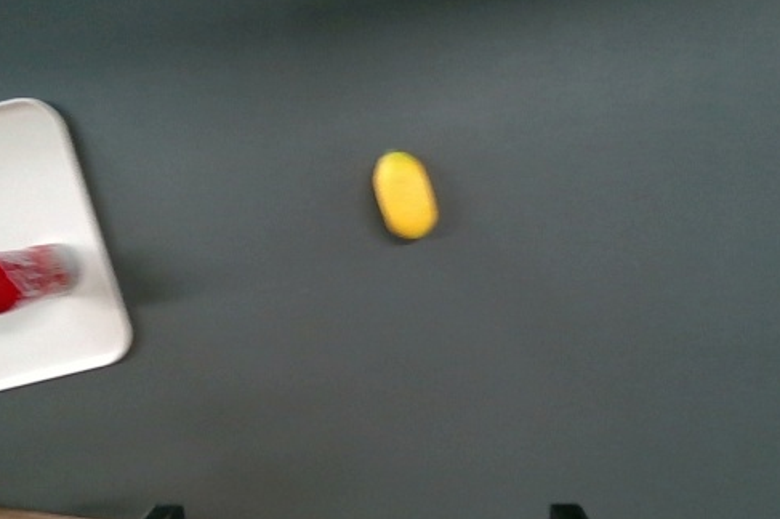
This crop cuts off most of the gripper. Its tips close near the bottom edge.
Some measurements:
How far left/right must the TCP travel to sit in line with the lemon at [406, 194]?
Right: 1.3 cm.
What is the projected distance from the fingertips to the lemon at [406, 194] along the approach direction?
43.0 cm.
